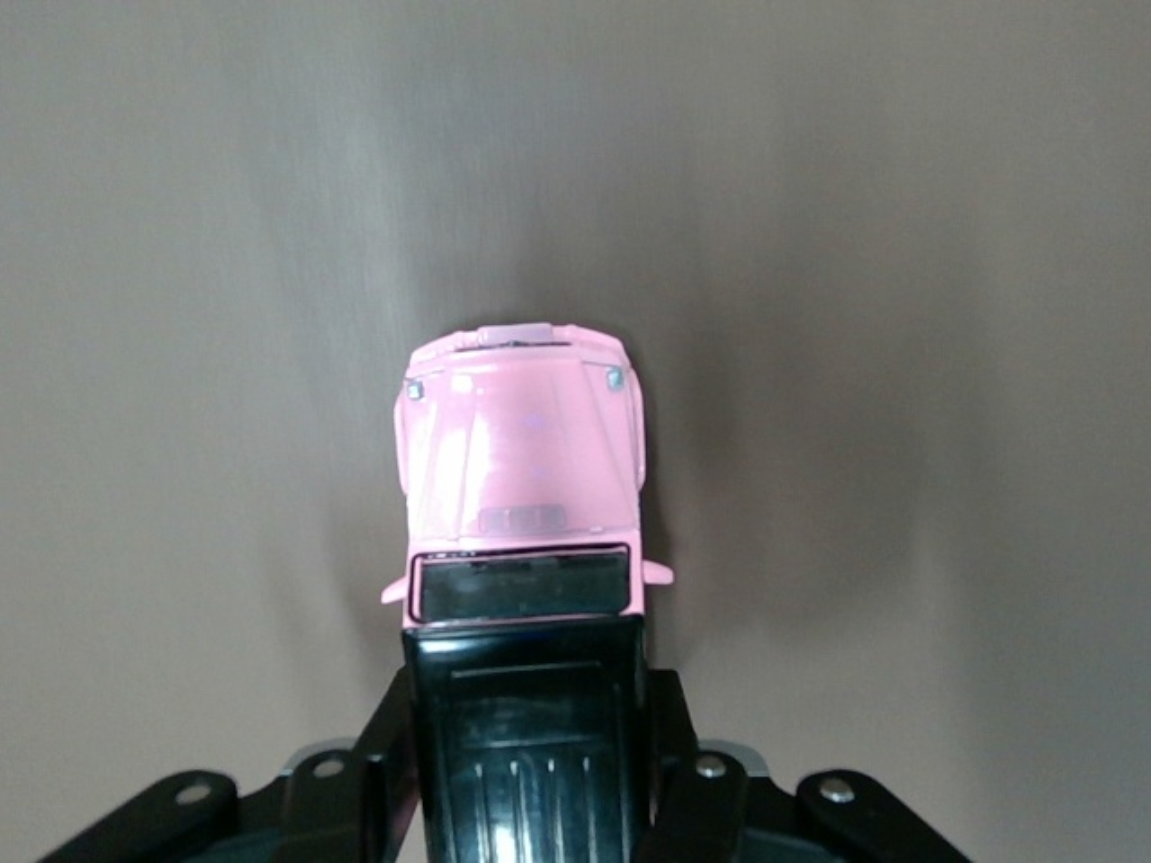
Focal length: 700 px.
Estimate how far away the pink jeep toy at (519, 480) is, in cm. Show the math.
Real span ≈ 6.0 cm
Edge pixels: (511, 326), (528, 619)
Apparent span = √((528 − 511)² + (619 − 326)²) = 293 px
Depth = focal length × real span ÷ apparent span = 700 × 6.0 ÷ 293 = 14.3 cm
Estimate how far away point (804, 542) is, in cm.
16.8
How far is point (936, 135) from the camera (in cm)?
15.2
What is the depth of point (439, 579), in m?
0.134
